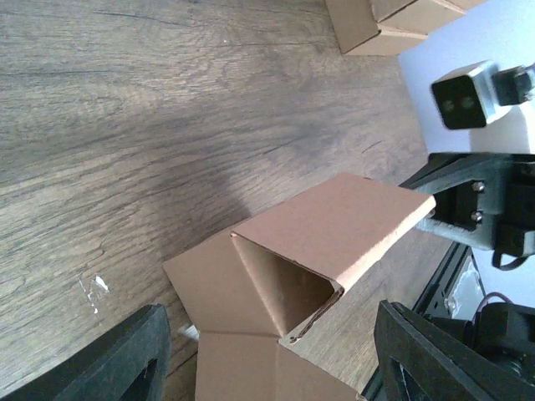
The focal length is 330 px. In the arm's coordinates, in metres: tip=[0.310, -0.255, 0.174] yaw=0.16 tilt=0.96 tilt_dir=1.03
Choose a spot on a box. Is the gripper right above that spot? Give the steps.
Box: at (255, 286)
Where the gripper would land: (104, 301)
Error right in the picture ≈ 0.047 m
Error up in the picture ≈ 0.010 m
Picture right, in the arm's axes = (cos(yaw), sin(yaw)) = (cos(0.16), sin(0.16)) = (0.987, 0.159)
Picture up, in the arm's axes = (-sin(yaw), cos(yaw)) = (-0.159, 0.987)
Move = error right * picture right + error up * picture up = 0.047 * (0.987, 0.159) + 0.010 * (-0.159, 0.987) = (0.045, 0.017) m
Goal = tip + move = (0.310, -0.255) + (0.045, 0.017) = (0.355, -0.238) m
Length of the move = sqrt(0.045^2 + 0.017^2) = 0.048 m
Lined up (within 0.02 m)? 0.048 >= 0.02, so no
